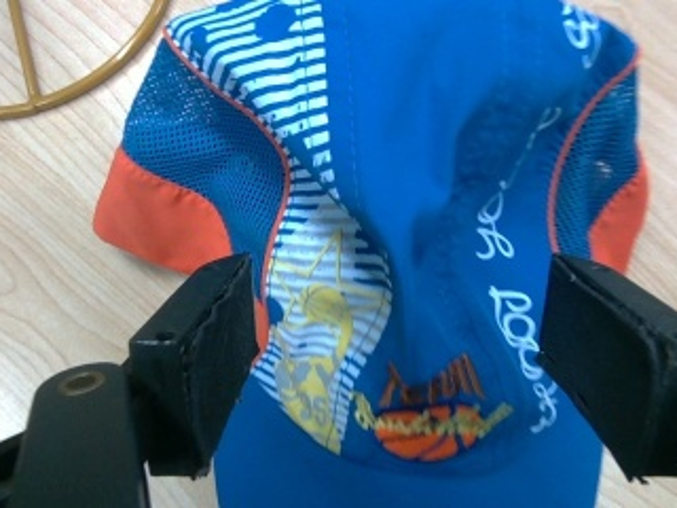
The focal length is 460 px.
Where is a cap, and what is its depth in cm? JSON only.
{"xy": [386, 142], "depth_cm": 11.4}
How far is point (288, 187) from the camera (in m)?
0.130
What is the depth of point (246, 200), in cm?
14.6
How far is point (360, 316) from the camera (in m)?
0.128
